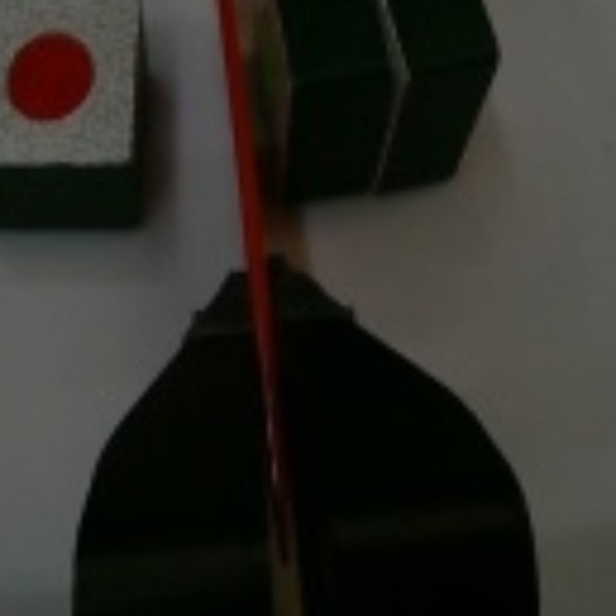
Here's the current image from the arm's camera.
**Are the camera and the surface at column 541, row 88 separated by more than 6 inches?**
yes

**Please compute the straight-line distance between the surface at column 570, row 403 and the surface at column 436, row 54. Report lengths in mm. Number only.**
64

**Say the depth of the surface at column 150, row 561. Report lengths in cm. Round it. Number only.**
8

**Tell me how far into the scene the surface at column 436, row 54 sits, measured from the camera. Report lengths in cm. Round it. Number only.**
14

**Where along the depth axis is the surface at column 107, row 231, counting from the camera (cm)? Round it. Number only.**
16

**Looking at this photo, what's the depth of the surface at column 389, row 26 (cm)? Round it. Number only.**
15

